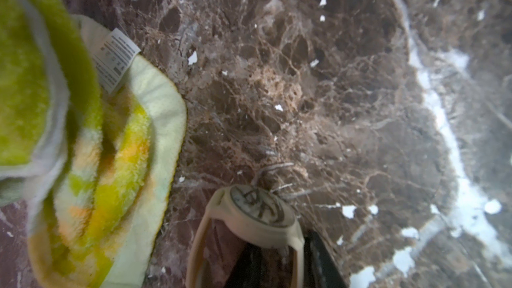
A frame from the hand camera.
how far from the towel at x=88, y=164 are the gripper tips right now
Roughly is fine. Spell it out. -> ninety-five millimetres
